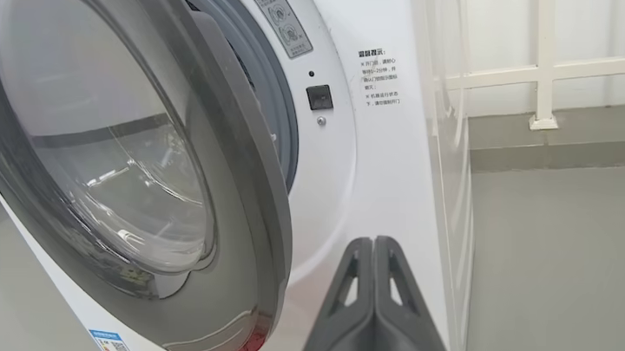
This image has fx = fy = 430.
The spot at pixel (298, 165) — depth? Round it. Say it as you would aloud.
Forty centimetres.
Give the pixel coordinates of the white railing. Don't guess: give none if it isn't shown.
(542, 0)
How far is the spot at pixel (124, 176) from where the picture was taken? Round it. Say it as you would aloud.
Forty-eight centimetres.
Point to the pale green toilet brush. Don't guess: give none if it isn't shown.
none
